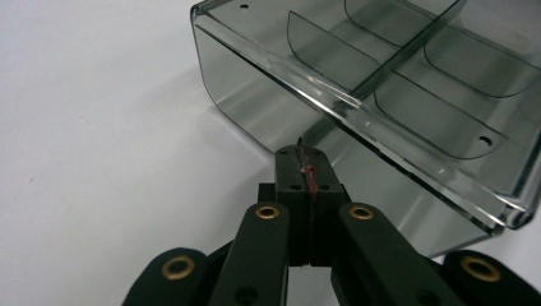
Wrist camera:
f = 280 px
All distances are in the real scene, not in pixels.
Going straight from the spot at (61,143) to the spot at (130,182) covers 1.6 in.
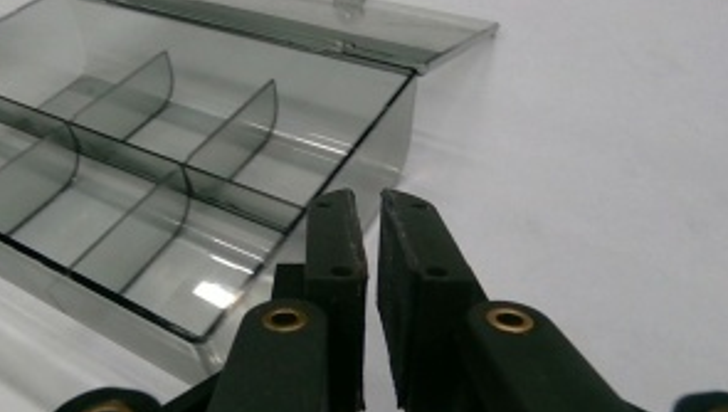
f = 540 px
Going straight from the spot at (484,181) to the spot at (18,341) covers 6.8 in.
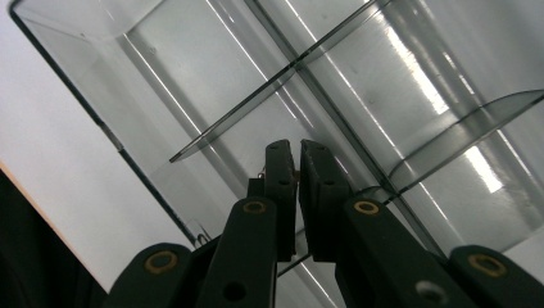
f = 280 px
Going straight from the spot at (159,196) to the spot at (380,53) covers 4.0 in.
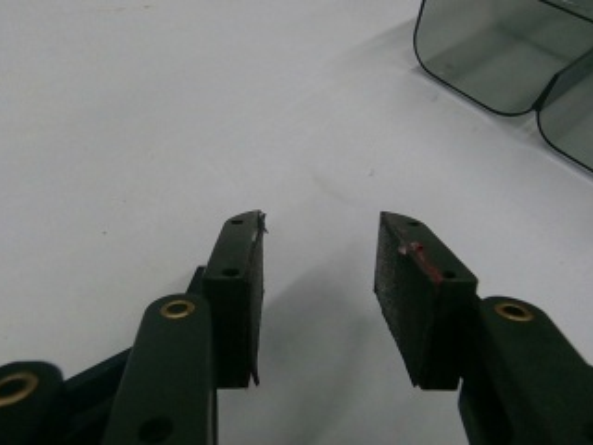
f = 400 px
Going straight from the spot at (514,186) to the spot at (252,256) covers 4.5 in.
